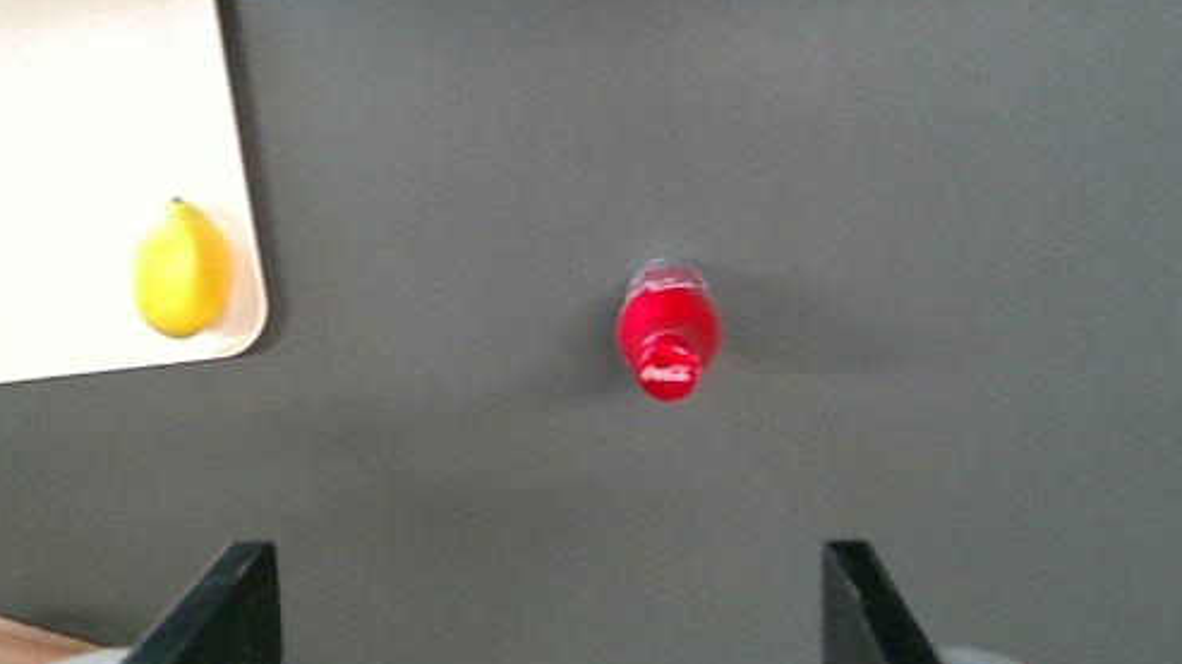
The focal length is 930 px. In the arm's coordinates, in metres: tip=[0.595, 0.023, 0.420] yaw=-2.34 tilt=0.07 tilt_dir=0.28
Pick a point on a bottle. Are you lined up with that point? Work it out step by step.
Bottle: at (670, 324)
Spot straight below the gripper: (626, 260)
Error right in the image ≈ 0.025 m
Error up in the image ≈ -0.011 m
Image right, in the arm's axes = (cos(yaw), sin(yaw)) = (cos(-2.34), sin(-2.34)) = (-0.696, -0.718)
Image up, in the arm's axes = (-sin(yaw), cos(yaw)) = (0.718, -0.696)
Move = error right × image right + error up × image up = 0.025 × (-0.696, -0.718) + (-0.011) × (0.718, -0.696) = (-0.025, -0.010) m
New position = tip + move = (0.595, 0.023) + (-0.025, -0.010) = (0.570, 0.013) m
Length of the move = √((-0.025)² + (-0.010)²) = 0.027 m
Lined up (within 0.02 m)? 0.027 ≥ 0.02, so no
